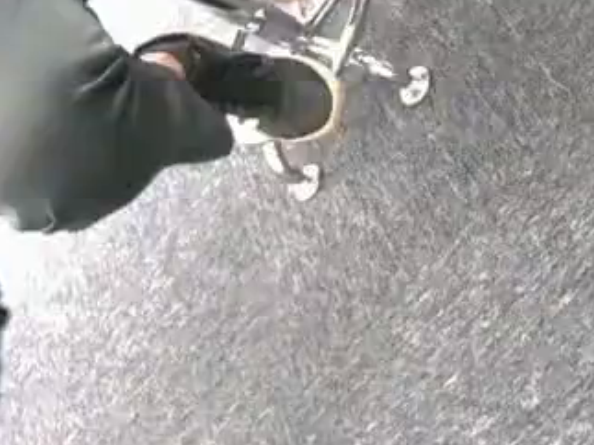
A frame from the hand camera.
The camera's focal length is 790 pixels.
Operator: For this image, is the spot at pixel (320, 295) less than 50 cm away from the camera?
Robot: no
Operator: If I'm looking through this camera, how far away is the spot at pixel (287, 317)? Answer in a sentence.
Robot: The range from the camera to the spot at pixel (287, 317) is 105.2 cm.
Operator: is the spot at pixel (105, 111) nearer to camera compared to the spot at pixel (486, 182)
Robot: yes
